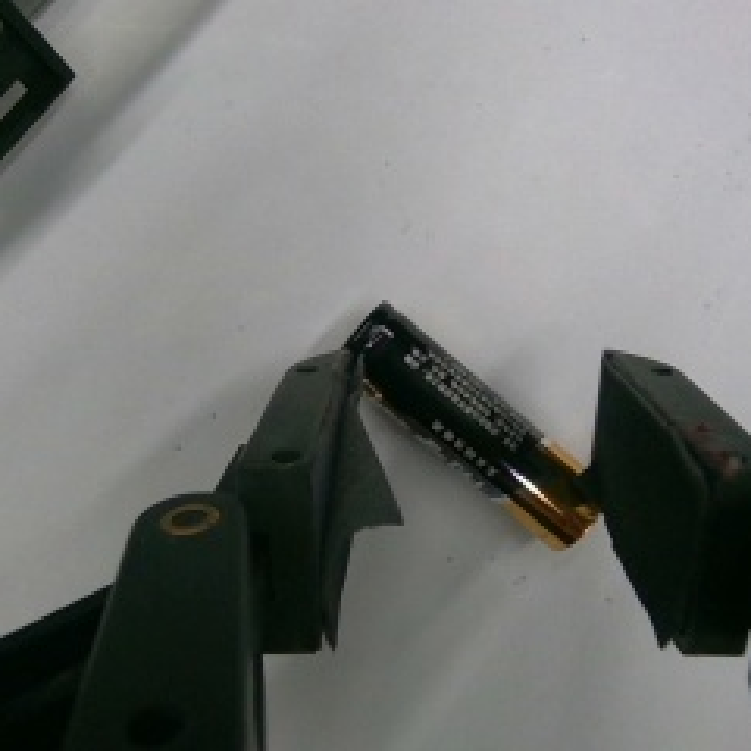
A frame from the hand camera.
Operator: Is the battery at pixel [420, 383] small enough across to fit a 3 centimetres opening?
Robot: Yes
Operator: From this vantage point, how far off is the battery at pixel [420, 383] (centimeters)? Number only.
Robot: 10.7
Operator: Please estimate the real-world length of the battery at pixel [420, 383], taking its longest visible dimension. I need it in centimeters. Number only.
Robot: 4.8
